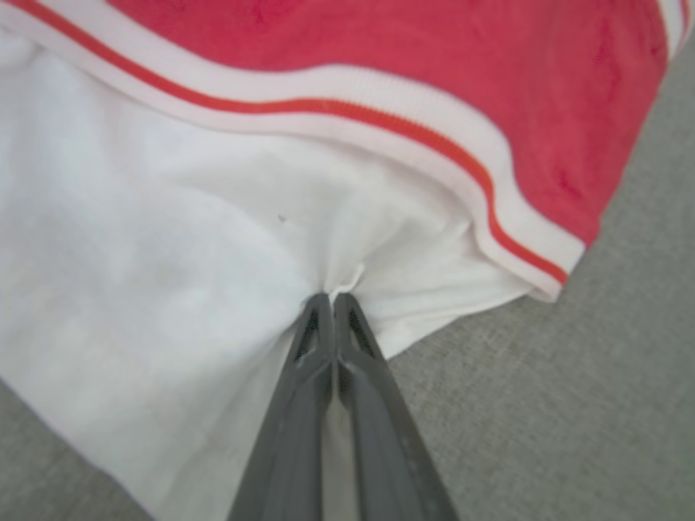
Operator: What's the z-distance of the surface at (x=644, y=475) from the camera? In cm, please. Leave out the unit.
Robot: 9.8
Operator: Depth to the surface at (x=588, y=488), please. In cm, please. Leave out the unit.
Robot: 9.4
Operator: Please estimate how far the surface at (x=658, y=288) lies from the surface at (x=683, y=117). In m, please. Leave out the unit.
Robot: 0.059
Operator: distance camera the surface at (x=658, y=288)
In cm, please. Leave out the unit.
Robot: 10.4
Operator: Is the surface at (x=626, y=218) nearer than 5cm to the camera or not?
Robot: nope
